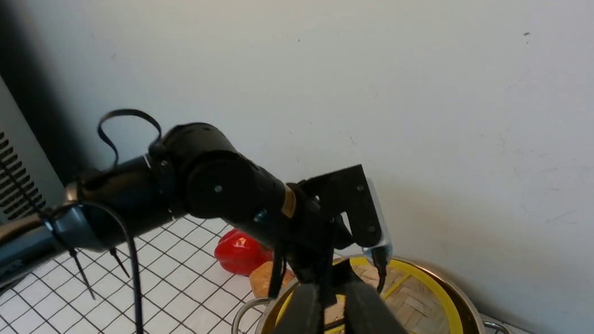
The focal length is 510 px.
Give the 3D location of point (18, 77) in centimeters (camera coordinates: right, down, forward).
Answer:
(-63.5, -20.2, 121.3)

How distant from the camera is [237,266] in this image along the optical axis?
2.667 ft

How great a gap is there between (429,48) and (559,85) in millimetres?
125

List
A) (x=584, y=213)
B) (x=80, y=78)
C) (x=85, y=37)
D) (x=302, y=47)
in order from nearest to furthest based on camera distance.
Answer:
(x=584, y=213) < (x=302, y=47) < (x=85, y=37) < (x=80, y=78)

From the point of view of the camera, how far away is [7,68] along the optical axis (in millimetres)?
1223

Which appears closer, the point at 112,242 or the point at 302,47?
the point at 112,242

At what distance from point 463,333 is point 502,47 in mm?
325

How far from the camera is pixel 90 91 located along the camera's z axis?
3.363 feet

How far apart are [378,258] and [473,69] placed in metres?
0.20

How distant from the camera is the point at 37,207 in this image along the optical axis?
1.05 metres

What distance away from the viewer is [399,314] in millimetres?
587

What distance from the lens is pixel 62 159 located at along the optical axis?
1.36m

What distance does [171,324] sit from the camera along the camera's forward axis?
79.6cm

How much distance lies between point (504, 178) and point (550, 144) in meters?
0.07

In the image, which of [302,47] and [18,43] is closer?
[302,47]

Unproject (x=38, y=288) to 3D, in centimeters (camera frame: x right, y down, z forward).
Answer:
(-46.1, 21.8, 93.1)

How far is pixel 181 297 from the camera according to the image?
32.98 inches

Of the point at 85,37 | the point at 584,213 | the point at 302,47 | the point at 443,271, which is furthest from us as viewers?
the point at 85,37

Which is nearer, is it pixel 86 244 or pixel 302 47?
pixel 86 244

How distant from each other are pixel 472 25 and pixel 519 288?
0.34 metres

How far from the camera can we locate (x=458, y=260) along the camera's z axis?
2.175 feet

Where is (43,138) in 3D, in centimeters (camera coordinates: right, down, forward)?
(-63.0, -7.0, 131.5)

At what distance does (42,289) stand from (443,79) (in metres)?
0.79
